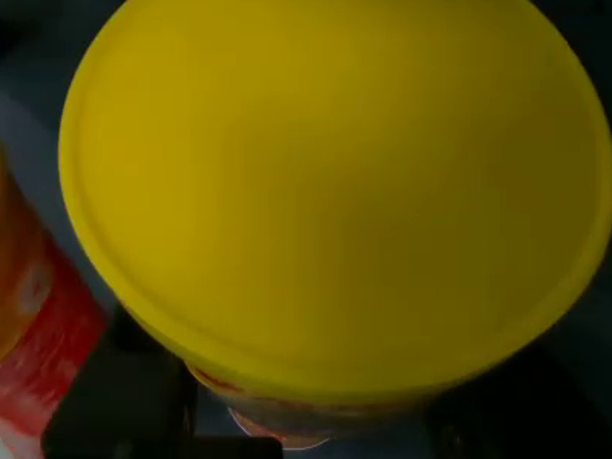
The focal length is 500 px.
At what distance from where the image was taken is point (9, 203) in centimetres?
11.2

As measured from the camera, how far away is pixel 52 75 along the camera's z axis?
0.430 m

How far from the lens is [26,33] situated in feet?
1.503

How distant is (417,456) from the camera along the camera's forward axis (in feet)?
0.929

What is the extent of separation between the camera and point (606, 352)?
0.330 m

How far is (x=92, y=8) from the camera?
48.6 cm
